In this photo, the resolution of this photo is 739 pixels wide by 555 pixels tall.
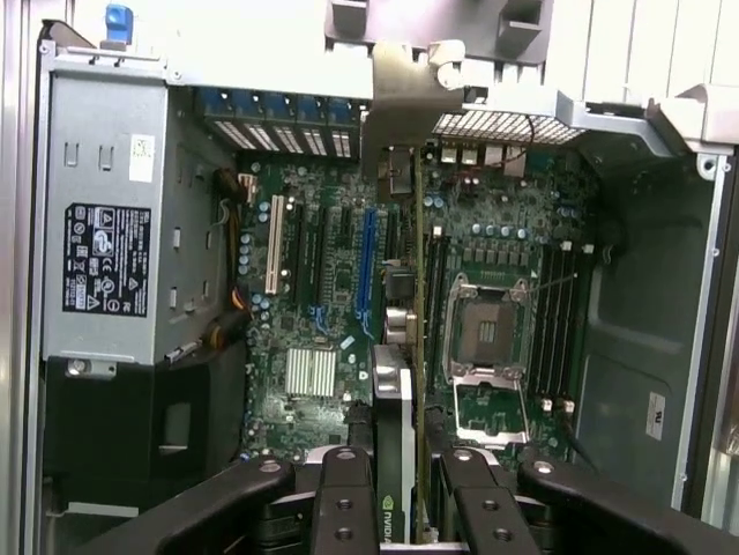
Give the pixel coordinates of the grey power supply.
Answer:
(109, 232)

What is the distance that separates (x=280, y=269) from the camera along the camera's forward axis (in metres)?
0.41

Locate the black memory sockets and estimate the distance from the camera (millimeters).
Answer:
(554,337), 419 millimeters

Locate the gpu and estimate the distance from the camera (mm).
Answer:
[398, 394], 130 mm

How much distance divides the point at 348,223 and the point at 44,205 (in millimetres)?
222

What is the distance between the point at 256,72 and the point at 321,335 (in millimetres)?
233

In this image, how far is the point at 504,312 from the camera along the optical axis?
41.6cm

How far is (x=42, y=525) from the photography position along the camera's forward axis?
0.943ft

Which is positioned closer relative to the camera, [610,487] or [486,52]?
[610,487]

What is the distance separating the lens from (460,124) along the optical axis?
34.1 centimetres

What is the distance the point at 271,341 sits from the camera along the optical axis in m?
0.41

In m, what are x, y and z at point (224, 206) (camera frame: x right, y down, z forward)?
(-0.115, -0.062, 0.365)

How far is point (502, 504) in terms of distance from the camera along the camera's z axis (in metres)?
0.08

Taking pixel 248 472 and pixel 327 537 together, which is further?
pixel 248 472

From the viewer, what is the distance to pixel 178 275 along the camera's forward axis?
0.30 metres

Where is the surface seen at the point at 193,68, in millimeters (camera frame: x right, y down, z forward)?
(-99, -121, 255)

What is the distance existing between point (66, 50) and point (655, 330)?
42.1 cm

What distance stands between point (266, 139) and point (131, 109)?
0.369 ft

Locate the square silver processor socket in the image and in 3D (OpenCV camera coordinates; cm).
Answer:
(485, 328), at (10.8, 4.2, 41.7)

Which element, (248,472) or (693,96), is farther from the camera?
(693,96)

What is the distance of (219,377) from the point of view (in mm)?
326
